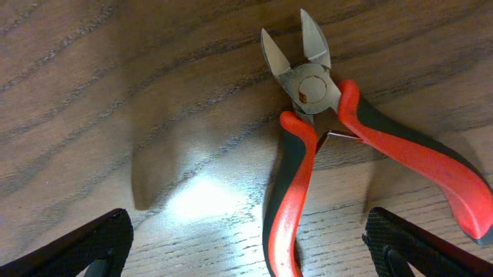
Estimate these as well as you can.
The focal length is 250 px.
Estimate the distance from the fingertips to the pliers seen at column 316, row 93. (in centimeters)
5.6 centimeters

